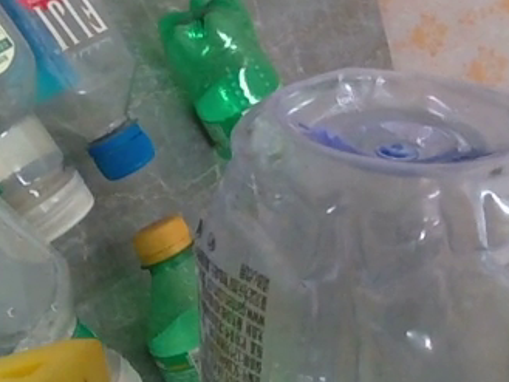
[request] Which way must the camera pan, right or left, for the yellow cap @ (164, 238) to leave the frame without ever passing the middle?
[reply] right
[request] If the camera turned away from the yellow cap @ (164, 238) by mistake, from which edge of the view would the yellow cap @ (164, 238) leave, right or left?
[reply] left
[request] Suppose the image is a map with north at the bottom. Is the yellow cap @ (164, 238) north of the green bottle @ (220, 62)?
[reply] yes
